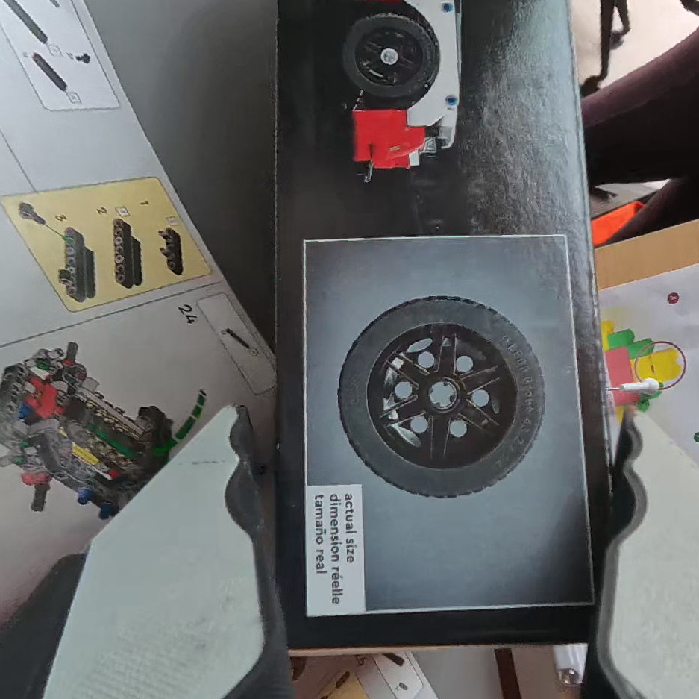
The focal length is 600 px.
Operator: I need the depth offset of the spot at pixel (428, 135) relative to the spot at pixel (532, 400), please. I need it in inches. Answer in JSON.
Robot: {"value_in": 0.9}
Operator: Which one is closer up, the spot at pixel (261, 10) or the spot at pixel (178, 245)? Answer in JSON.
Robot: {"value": "spot at pixel (178, 245)"}
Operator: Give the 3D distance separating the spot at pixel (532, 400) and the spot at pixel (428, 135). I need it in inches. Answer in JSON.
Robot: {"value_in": 2.5}
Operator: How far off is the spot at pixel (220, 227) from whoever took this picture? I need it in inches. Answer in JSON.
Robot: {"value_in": 14.0}
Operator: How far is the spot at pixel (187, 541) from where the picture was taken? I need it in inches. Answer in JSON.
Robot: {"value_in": 3.6}
